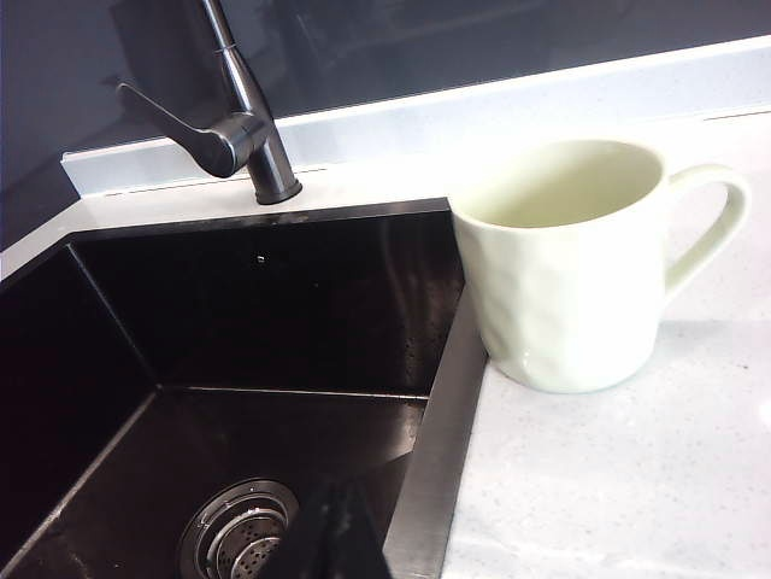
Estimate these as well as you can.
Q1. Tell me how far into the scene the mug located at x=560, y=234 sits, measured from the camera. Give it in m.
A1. 0.200 m

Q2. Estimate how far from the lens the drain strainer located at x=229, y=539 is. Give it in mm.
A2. 488 mm

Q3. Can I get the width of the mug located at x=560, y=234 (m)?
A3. 0.121 m

